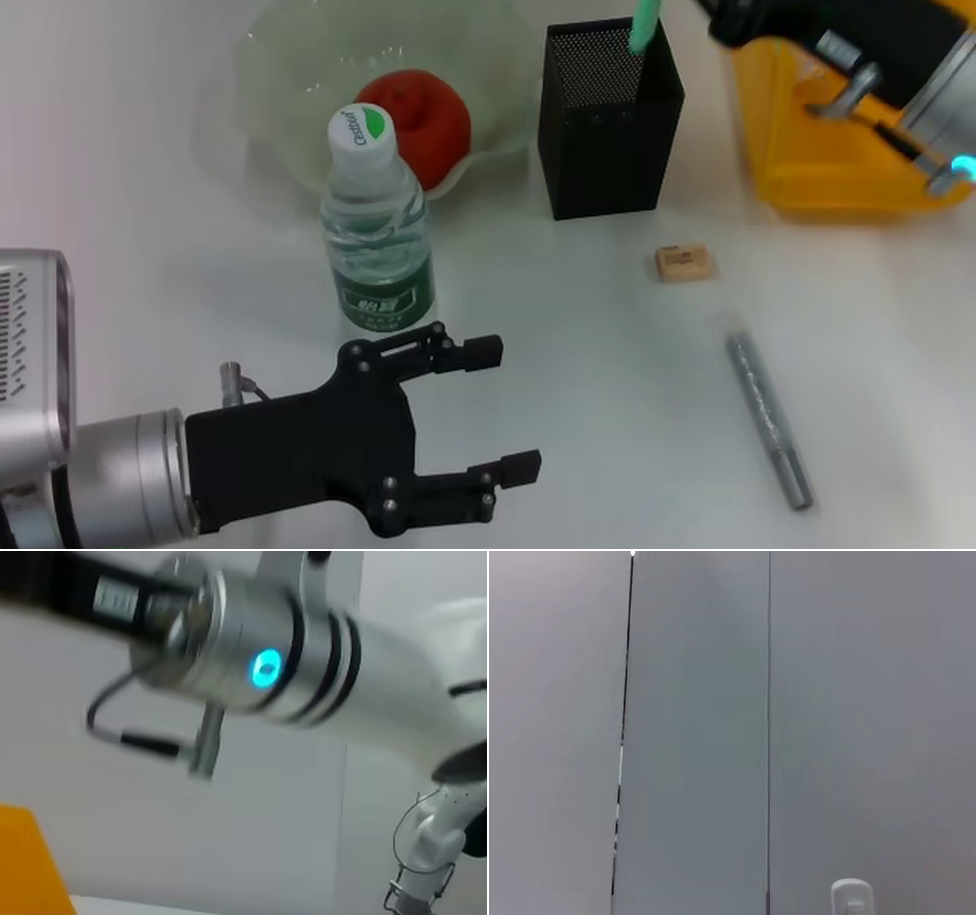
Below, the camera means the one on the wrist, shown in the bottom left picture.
The real-world distance between point x=407, y=866 and point x=422, y=564 is approximately ninety-seven centimetres.
The real-world distance between point x=421, y=850 and point x=410, y=878 is approximately nine centimetres.
The real-world distance between point x=400, y=577 and point x=358, y=886 is approximately eighty-seven centimetres.
The camera is separated from point x=410, y=878 by two hundred three centimetres.
